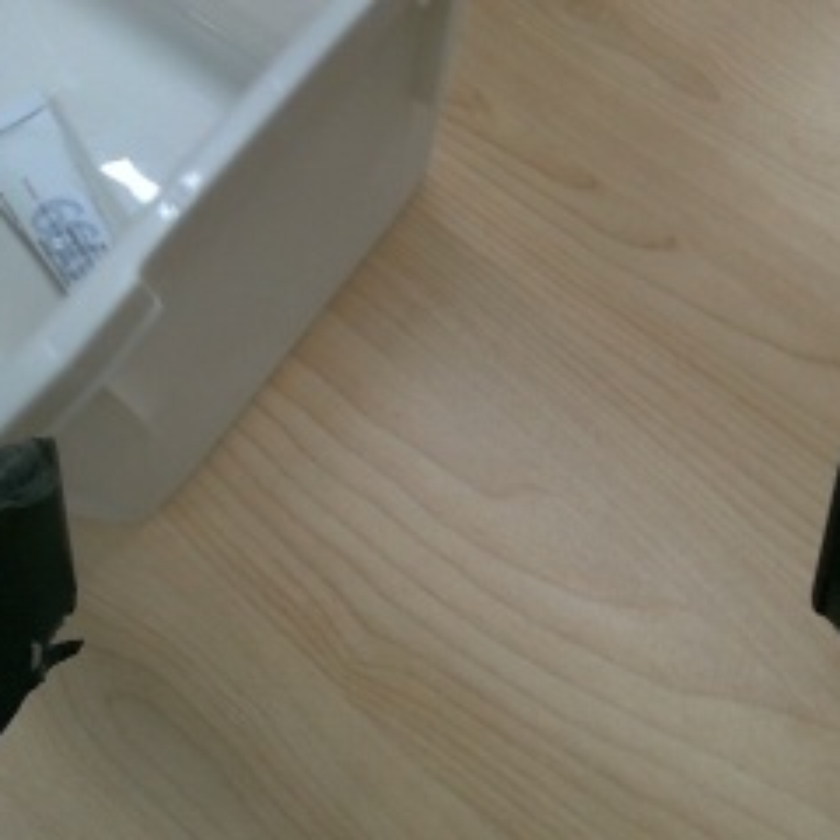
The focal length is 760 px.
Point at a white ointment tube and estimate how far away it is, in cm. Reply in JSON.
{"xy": [12, 152], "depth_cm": 25.0}
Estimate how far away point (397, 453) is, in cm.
23.3
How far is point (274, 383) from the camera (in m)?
0.24
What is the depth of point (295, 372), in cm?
23.9
